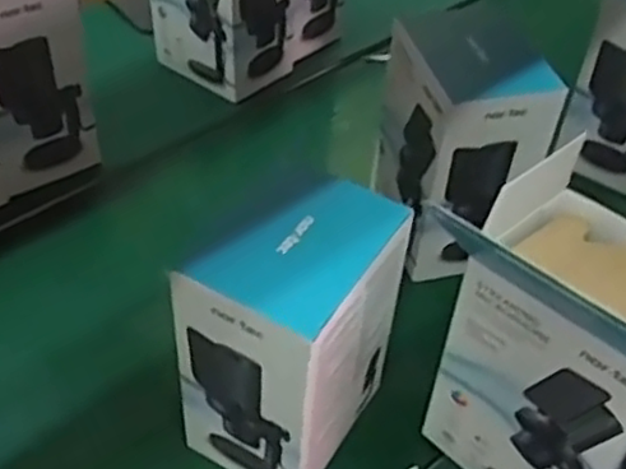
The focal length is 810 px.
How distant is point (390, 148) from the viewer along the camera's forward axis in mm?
870

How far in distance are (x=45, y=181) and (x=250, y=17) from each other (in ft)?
1.035

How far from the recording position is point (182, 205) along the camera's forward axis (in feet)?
4.072

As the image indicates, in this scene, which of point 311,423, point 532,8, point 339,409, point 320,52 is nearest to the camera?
point 311,423

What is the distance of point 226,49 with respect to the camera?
1.010 m

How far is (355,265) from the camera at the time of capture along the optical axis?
60.3 centimetres

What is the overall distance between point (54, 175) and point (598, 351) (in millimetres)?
642

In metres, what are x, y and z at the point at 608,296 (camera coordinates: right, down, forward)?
(0.212, 0.044, 0.583)

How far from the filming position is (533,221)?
62.2 centimetres

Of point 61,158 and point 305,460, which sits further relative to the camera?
point 61,158

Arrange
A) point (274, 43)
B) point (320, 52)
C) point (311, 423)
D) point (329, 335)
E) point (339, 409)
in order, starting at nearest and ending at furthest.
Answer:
1. point (329, 335)
2. point (311, 423)
3. point (339, 409)
4. point (274, 43)
5. point (320, 52)

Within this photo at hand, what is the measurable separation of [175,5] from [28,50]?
10.39 inches

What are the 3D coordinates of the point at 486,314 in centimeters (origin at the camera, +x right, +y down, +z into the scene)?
(12.4, 5.7, 58.0)

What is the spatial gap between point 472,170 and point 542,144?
0.072 m

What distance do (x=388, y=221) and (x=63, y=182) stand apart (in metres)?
0.504

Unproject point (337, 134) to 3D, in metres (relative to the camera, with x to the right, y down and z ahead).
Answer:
(0.037, -0.152, 1.240)

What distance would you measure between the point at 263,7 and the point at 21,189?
0.365 meters

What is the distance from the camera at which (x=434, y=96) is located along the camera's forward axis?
2.441 ft

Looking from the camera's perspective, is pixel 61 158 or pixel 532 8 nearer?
pixel 61 158

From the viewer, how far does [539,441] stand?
61.1 centimetres

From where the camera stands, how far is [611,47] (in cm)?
89.5

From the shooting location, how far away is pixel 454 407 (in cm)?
66.9
